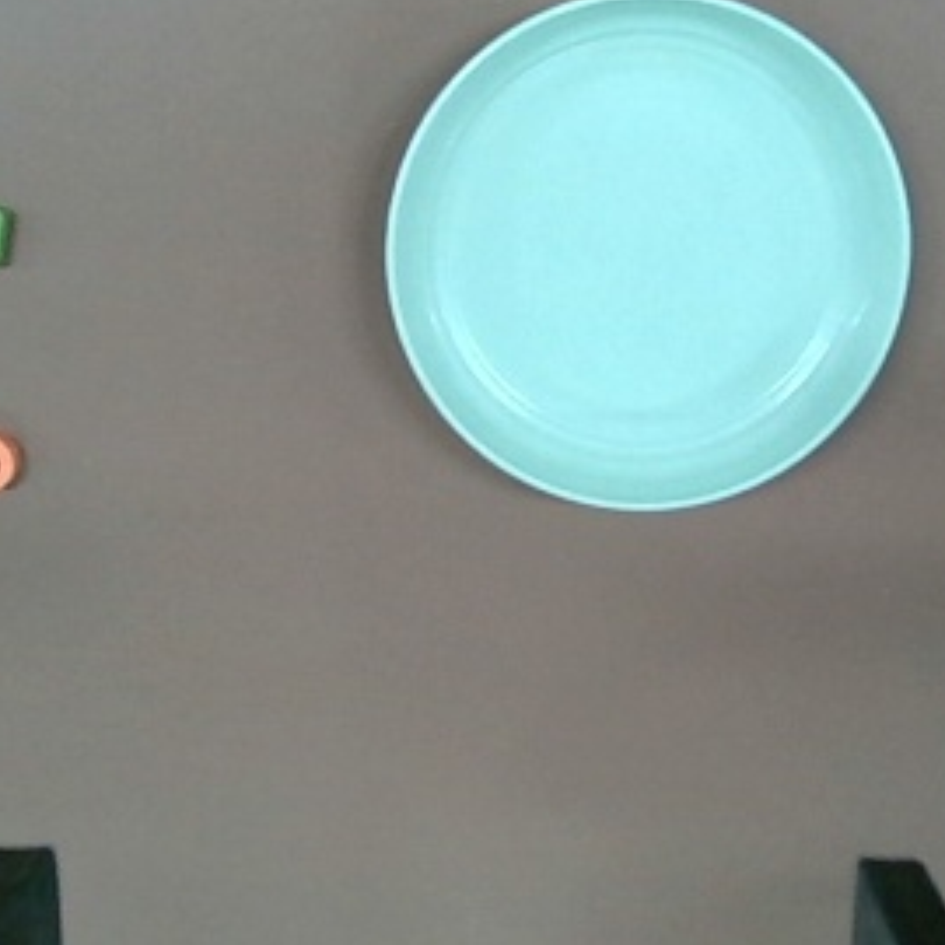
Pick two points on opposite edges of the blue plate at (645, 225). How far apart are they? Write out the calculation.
True span ≈ 19.8 cm
Edges: (386, 250), (908, 250)
Span in the image = 908 - 386 = 522 px
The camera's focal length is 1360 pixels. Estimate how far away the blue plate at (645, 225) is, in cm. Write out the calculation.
Depth = focal length × true span / span in the image = 1360 × 19.8 / 522 = 51.6 cm
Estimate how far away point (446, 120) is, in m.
0.506
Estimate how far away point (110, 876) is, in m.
0.604
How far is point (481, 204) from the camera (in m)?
0.527
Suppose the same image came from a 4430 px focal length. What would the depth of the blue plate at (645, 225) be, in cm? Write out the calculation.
Depth = focal length × true span / span in the image = 4430 × 19.8 / 522 = 168.0 cm
